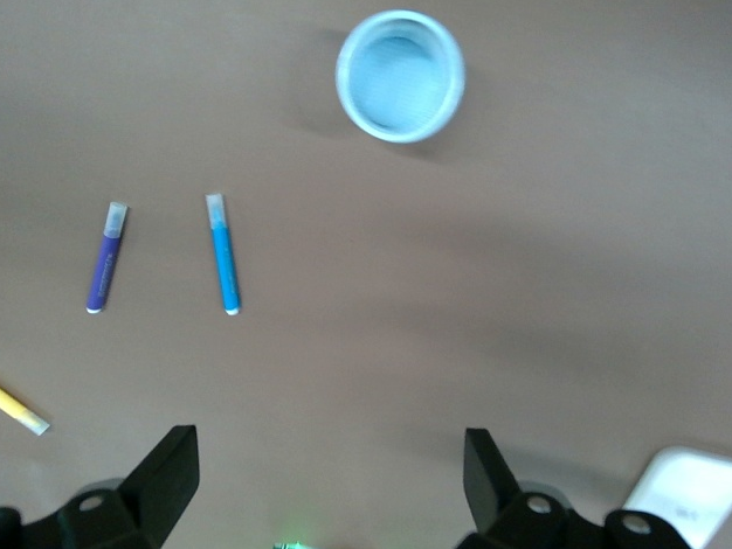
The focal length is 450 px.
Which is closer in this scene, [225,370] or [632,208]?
[632,208]

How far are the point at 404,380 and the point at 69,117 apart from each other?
1.465ft

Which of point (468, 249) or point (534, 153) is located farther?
point (468, 249)

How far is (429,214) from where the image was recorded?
468 mm

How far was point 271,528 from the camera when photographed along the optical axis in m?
0.627

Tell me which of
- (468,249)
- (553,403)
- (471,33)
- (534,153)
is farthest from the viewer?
(553,403)

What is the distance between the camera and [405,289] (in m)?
0.497

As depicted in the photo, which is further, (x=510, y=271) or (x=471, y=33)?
(x=510, y=271)

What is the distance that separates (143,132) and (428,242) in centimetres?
30.6

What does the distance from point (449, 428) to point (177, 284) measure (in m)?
0.367

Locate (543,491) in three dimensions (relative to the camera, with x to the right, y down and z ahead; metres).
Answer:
(0.236, 0.289, 0.597)

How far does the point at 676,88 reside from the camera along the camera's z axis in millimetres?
422

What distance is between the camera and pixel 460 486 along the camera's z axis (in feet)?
1.955

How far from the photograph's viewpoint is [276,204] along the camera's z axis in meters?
0.466

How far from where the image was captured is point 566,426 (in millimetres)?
560

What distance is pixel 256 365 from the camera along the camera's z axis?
20.98 inches

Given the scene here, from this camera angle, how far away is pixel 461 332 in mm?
515

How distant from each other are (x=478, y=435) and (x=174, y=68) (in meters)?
0.429

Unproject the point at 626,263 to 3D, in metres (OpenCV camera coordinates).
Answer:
(0.280, -0.012, 0.484)

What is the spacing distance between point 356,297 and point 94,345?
31.4cm

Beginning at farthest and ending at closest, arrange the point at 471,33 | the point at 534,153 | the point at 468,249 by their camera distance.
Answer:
the point at 468,249, the point at 534,153, the point at 471,33

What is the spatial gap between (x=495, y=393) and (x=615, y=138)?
0.309m

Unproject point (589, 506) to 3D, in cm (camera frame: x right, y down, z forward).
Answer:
(30.3, 31.5, 60.7)
